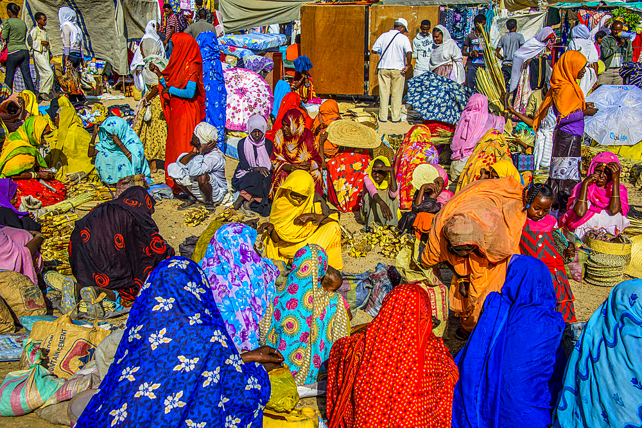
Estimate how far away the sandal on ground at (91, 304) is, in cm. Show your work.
Opposite edges: (92, 286), (92, 318)
True span ≈ 31.4 cm
Span in the image = 318 - 286 = 32 px
Focal length ≈ 450 px
Distance from the camera = focal length · true span / span in the image = 450 · 31.4 / 32 = 441.6 cm
